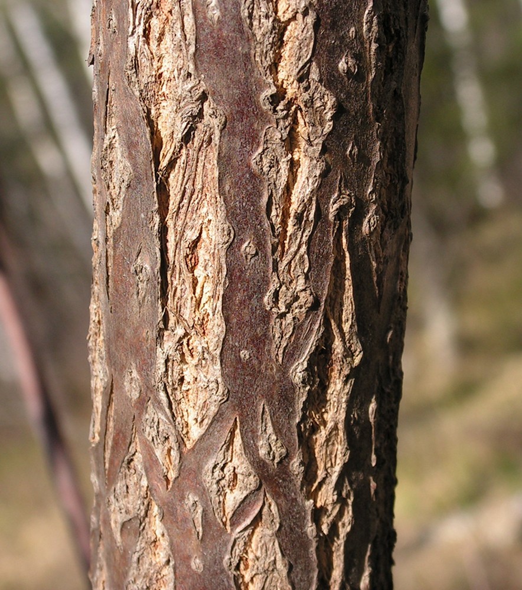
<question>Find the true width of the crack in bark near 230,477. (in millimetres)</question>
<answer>15 millimetres</answer>
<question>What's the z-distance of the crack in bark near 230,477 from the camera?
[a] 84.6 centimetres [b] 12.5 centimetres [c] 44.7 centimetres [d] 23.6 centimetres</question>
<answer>d</answer>
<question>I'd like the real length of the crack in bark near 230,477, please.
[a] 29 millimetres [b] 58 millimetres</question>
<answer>a</answer>
